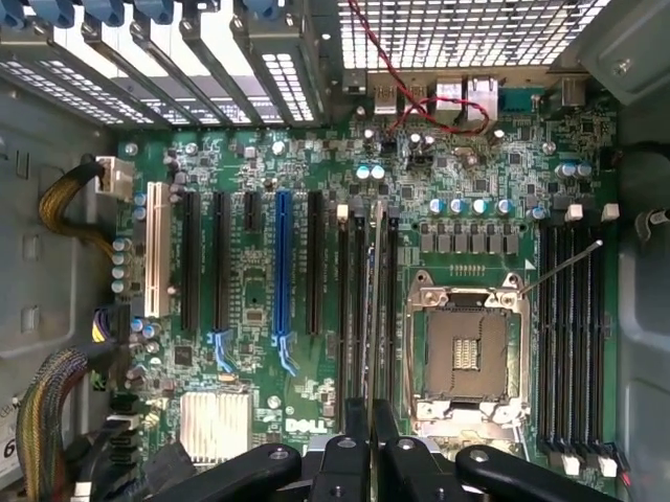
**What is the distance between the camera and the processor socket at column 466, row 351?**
258 mm

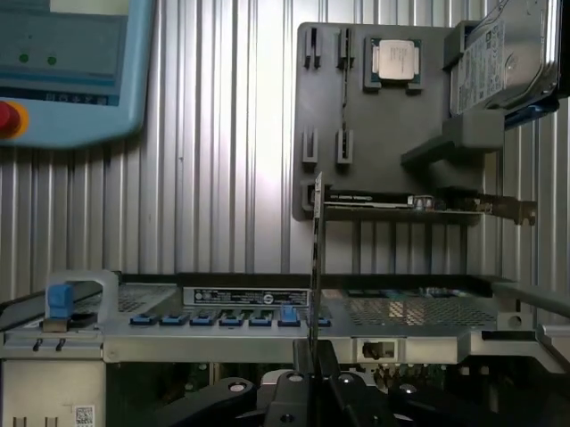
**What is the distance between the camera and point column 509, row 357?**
333 mm

